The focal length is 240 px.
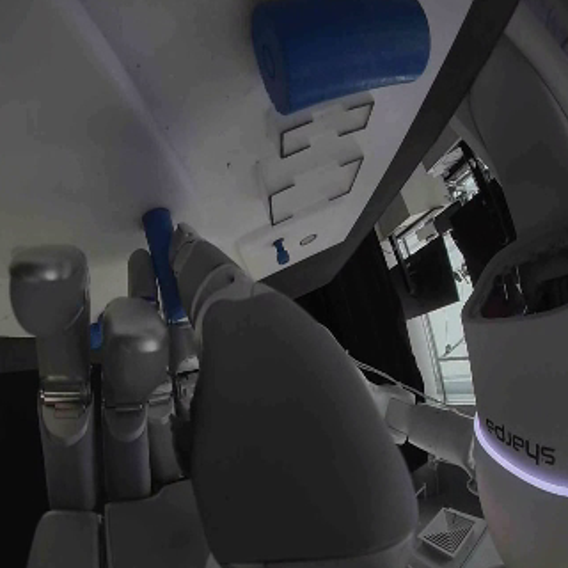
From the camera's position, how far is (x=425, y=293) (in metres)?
1.497

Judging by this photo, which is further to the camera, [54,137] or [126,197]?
[126,197]

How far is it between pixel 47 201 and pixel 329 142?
14.5cm

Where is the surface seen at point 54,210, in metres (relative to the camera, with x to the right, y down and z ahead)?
(-0.094, -0.031, 0.069)

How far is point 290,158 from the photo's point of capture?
13.4cm

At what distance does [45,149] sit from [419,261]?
1805mm

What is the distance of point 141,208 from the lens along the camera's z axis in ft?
0.345

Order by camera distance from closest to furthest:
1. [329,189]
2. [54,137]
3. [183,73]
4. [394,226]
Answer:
[54,137] < [183,73] < [329,189] < [394,226]

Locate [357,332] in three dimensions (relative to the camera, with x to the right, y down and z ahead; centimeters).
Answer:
(47.9, 23.7, 151.1)

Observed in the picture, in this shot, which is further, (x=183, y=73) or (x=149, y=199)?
(x=149, y=199)

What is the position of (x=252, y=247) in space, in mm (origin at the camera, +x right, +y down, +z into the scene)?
(-31, -30, 244)

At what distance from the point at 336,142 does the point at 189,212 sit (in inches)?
3.68

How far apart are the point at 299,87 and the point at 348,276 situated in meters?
1.518

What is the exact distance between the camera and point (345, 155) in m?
0.148

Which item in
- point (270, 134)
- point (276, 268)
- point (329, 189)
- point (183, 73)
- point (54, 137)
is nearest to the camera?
point (54, 137)

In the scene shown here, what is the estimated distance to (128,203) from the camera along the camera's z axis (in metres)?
0.097

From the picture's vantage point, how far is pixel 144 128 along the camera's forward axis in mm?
73

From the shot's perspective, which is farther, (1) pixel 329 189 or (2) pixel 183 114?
(1) pixel 329 189

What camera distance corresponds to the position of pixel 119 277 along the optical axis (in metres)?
0.151

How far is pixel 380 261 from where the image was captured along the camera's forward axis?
5.012ft

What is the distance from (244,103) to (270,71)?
0.107 ft

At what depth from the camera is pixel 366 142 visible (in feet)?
0.577

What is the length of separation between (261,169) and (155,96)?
77 mm
